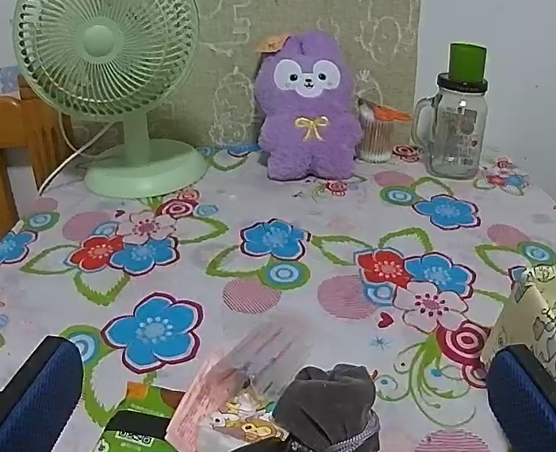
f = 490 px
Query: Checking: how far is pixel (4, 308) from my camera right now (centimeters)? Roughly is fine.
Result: 41cm
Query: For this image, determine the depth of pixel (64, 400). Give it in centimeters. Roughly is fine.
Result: 10cm
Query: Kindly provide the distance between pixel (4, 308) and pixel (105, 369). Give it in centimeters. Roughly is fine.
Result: 14cm
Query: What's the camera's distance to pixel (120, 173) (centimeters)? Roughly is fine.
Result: 63cm
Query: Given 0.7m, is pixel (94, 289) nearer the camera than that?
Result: Yep
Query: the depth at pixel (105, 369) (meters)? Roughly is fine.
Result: 0.35m
